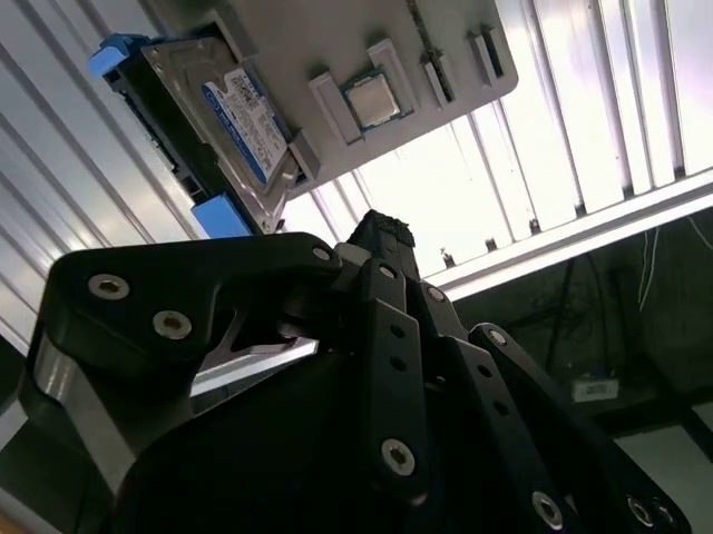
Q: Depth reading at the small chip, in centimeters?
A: 32.1 cm
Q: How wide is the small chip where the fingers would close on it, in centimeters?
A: 3.1 cm
